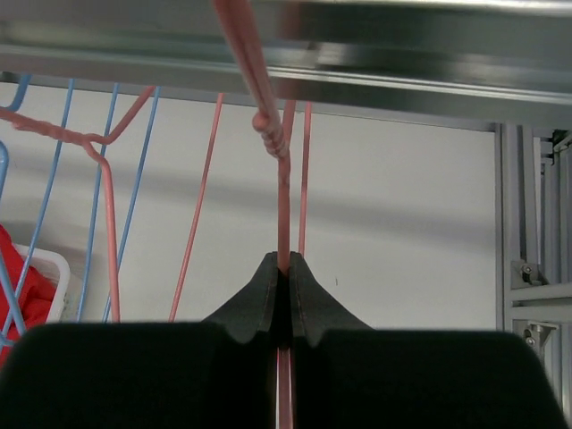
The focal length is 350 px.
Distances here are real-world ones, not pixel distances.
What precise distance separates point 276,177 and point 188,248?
18.8 centimetres

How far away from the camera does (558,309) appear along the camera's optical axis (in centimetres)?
37.4

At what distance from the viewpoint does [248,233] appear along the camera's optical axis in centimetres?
57.8

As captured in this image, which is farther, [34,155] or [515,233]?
[34,155]

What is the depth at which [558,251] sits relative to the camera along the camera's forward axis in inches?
20.88

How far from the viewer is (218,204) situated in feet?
1.964

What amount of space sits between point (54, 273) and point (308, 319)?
545 millimetres

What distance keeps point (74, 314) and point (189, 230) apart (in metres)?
0.221

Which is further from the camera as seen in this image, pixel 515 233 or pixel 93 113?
pixel 93 113

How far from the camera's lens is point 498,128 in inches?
22.41

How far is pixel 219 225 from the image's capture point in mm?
587

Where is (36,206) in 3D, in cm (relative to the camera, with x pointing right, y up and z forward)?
(-46.4, 2.4, 63.8)

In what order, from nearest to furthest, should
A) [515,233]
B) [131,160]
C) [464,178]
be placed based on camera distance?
[515,233] < [464,178] < [131,160]

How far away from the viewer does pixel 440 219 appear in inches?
21.62

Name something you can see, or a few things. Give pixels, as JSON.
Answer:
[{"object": "pink hanger", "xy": [282, 201]}]

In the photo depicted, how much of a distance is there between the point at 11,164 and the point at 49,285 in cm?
31.8

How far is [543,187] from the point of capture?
21.86 inches

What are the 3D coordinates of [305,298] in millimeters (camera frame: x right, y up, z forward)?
(5, -21, 93)
